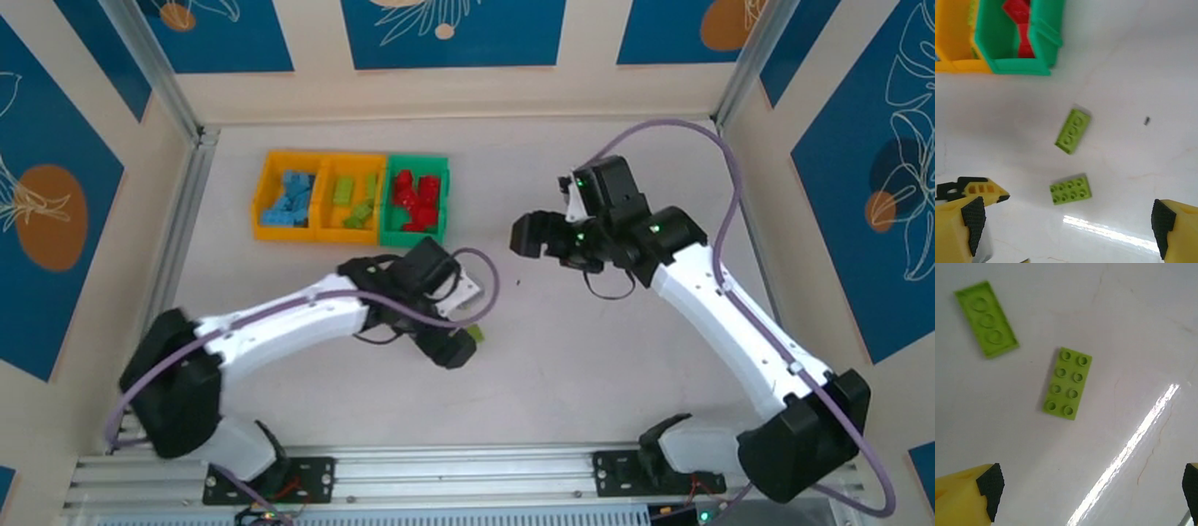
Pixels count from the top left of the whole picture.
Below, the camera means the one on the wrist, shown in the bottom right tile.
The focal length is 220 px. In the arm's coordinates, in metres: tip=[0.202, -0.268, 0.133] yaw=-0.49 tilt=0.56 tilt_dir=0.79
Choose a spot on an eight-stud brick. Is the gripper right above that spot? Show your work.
Eight-stud brick: pixel (1067, 383)
Spot straight below the gripper: (1070, 440)
Offset right in the picture ≈ -0.003 m
Offset up in the picture ≈ 0.054 m
Picture right, in the arm's axes = (cos(yaw), sin(yaw)) = (cos(-0.49), sin(-0.49)) = (0.882, -0.471)
Picture up, in the arm's axes = (-sin(yaw), cos(yaw)) = (0.471, 0.882)
Move = offset right × picture right + offset up × picture up = -0.003 × (0.882, -0.471) + 0.054 × (0.471, 0.882) = (0.023, 0.049) m
New position = tip + move = (0.202, -0.268) + (0.023, 0.049) = (0.225, -0.219) m
Length of the move = √(0.023² + 0.049²) = 0.054 m
Lined up (within 0.02 m)? 0.054 ≥ 0.02, so no
